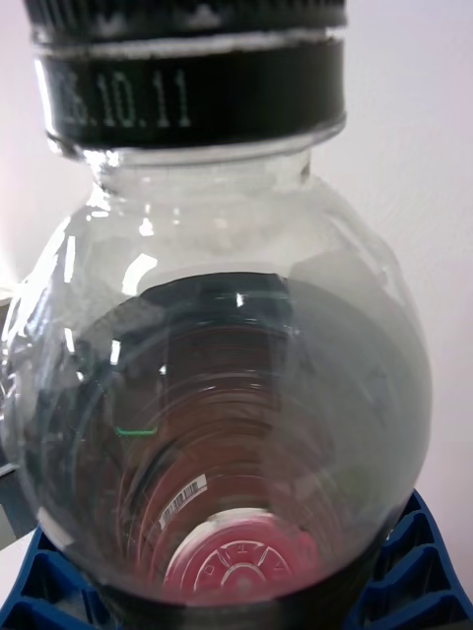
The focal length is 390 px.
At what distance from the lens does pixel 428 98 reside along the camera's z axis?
35.8cm
